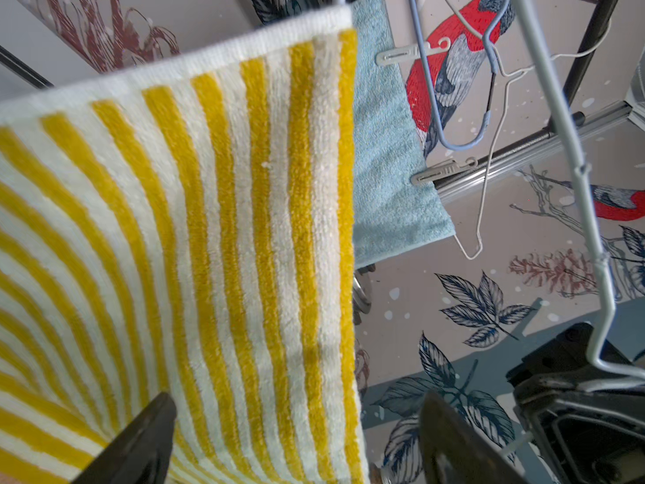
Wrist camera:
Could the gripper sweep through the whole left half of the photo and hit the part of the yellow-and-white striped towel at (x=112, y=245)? Yes.
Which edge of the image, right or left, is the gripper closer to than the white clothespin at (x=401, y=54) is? Left.
